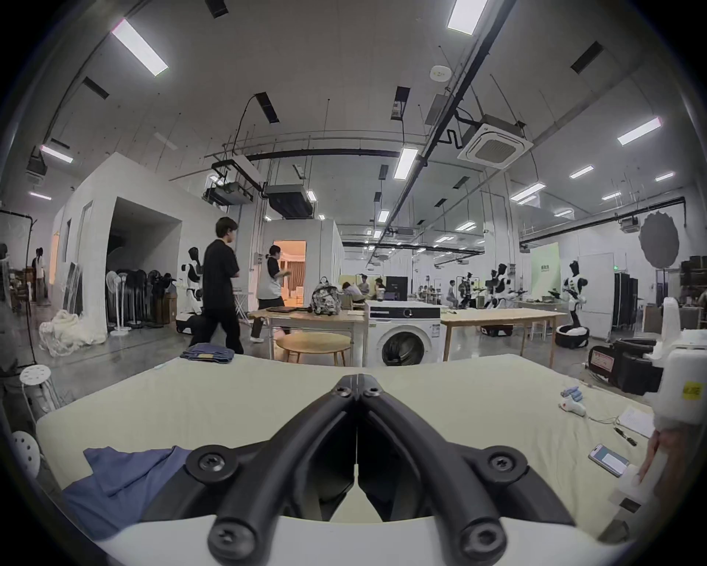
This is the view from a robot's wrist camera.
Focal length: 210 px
The depth of point <352, 250> is 8.65 metres.
By my estimate, point <531, 271> is 4.20 metres from the camera.
In camera coordinates, point <235, 121> has a depth of 3.98 metres.
The z-distance from the camera to point <344, 126> is 4.62 metres.
